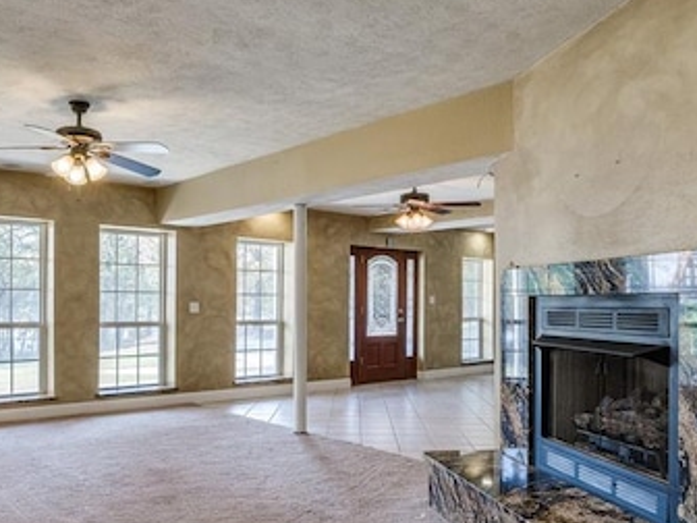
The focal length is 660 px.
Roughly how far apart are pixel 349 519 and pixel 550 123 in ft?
8.22

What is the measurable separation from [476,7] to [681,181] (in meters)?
1.21

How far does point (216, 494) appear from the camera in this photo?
4.18m

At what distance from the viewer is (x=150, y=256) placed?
7922mm

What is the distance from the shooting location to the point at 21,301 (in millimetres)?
6767

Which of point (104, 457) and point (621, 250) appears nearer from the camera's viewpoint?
point (621, 250)

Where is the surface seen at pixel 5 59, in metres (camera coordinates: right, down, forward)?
(-1.93, -1.13, 3.61)

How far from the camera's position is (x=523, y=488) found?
3.31m

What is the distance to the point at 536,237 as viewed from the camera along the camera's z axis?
3.85 metres

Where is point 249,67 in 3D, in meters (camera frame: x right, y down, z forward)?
(-0.59, -1.12, 3.91)

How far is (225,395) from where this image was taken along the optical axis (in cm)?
824

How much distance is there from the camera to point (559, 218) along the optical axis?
3.65 meters

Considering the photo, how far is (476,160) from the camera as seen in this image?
4402 mm

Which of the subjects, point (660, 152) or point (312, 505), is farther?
point (312, 505)

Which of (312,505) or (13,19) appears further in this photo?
(312,505)

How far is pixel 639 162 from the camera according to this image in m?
3.06

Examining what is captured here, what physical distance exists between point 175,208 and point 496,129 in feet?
14.4

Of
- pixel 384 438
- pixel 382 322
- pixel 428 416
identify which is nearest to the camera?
pixel 384 438

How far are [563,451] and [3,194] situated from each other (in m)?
5.84

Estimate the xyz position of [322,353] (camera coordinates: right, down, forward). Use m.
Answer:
(-0.39, 1.33, 9.22)

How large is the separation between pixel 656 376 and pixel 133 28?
9.73 feet

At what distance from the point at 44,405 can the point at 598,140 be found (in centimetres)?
602

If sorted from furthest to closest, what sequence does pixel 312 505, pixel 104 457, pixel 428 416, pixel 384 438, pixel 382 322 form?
pixel 382 322 > pixel 428 416 > pixel 384 438 > pixel 104 457 > pixel 312 505
